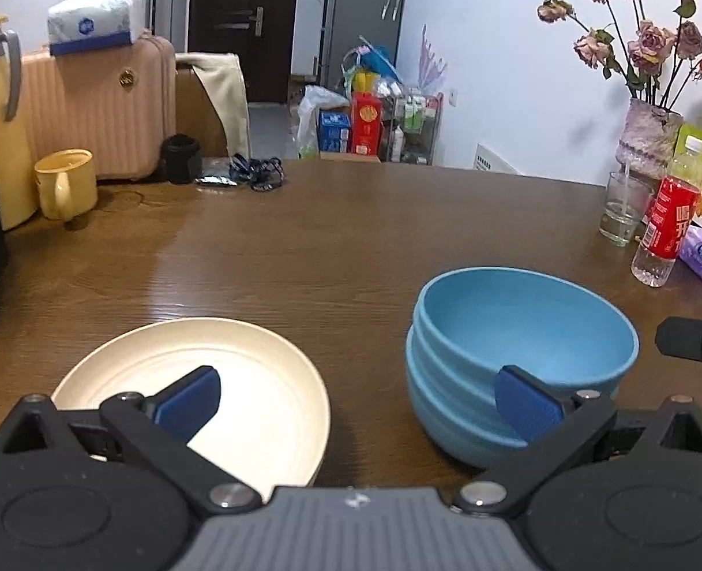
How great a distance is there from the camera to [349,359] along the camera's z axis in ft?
1.216

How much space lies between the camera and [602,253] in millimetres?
599

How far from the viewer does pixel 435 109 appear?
213.8 cm

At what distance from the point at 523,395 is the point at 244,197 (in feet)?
1.891

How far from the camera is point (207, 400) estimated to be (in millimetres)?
126

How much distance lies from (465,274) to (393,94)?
6.702ft

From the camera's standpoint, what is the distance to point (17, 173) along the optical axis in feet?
1.536

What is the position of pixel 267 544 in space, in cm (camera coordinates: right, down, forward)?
(-1.1, 3.5, 5.0)

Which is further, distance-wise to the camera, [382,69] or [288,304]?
[382,69]

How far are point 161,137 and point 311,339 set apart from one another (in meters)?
0.472

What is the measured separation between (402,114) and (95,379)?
209.1 cm

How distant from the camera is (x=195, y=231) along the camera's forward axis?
1.742 ft

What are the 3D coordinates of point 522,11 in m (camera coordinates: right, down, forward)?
(0.635, -1.007, 1.260)

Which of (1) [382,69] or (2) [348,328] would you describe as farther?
(1) [382,69]

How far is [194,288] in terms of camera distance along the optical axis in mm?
432

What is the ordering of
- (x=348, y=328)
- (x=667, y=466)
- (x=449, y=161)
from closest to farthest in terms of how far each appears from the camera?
(x=667, y=466) < (x=348, y=328) < (x=449, y=161)

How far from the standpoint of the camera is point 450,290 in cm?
31.4

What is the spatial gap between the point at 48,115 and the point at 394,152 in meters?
1.935

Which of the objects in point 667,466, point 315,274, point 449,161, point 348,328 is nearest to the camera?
point 667,466

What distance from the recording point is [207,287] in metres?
0.437

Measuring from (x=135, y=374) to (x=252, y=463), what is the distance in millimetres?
120

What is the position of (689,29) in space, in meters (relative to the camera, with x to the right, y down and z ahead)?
(0.601, -0.445, 0.478)
